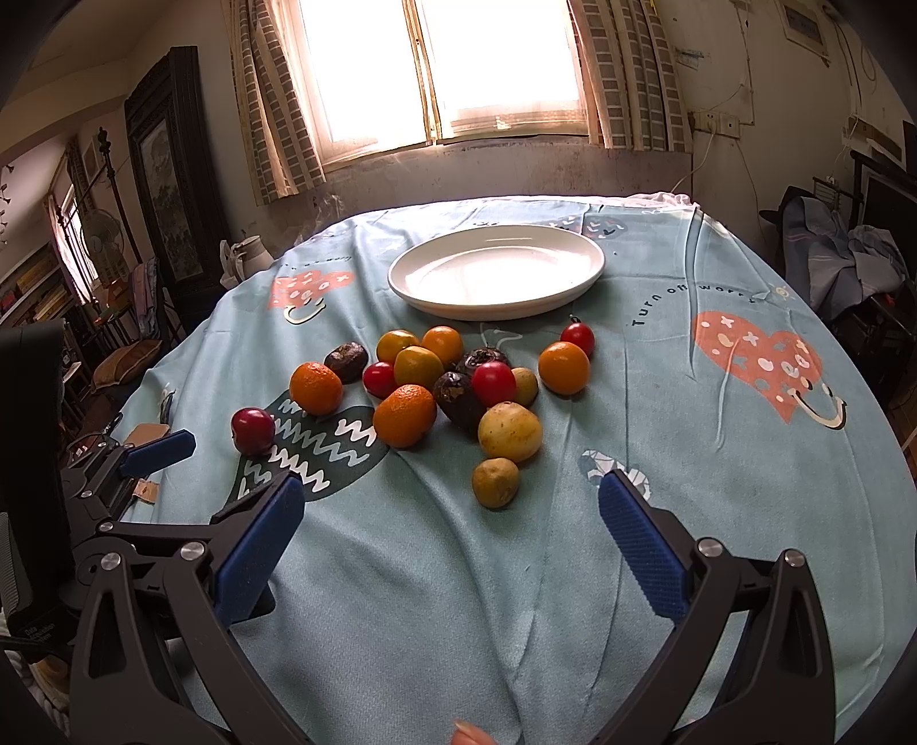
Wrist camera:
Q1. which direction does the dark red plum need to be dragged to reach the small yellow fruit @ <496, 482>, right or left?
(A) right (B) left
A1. A

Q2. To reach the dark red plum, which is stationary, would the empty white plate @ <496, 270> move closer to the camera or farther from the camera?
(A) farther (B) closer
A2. B

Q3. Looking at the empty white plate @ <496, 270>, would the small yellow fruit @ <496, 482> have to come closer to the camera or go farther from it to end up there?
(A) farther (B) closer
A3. A

